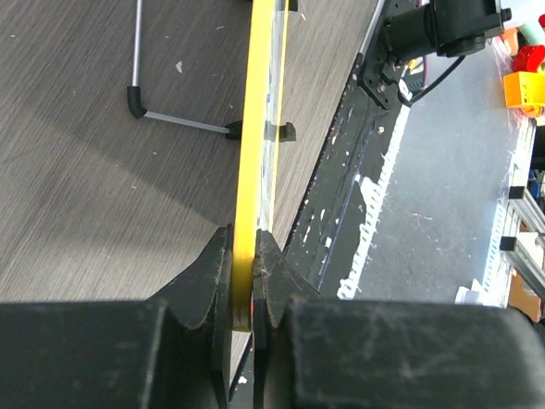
[request] What's the fingertip-to-target distance if the target is the board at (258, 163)? Give it in cm. No need to be exact.
[reply] 4 centimeters
